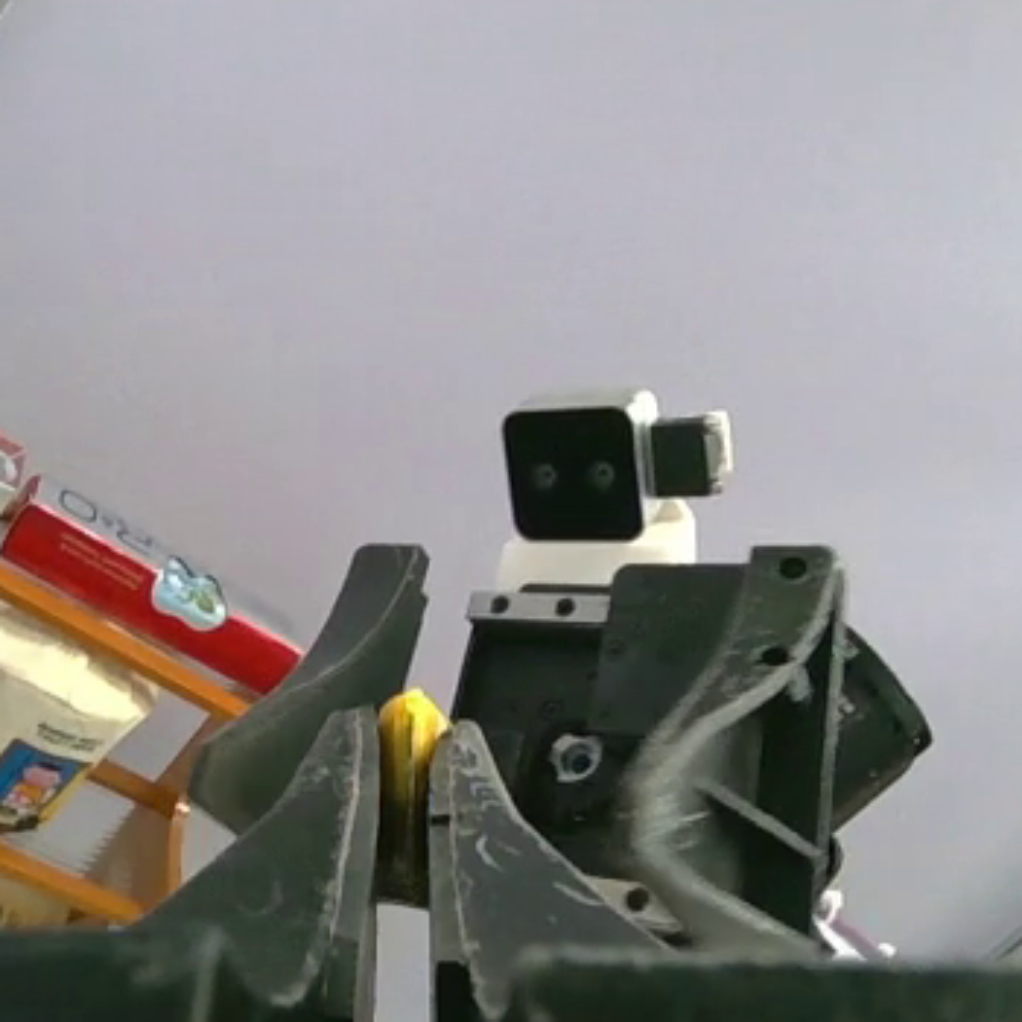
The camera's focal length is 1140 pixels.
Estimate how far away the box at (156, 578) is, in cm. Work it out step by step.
Real size ≈ 5.3 cm
Opposite edges: (131, 626), (173, 549)
Size in pixels = √((173 − 131)² + (626 − 549)²) = 88 px
Distance = focal length × real size / size in pixels = 1140 × 5.3 / 88 = 68.7 cm
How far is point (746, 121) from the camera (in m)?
0.773
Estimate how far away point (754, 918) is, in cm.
22.6
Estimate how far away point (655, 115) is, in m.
0.779
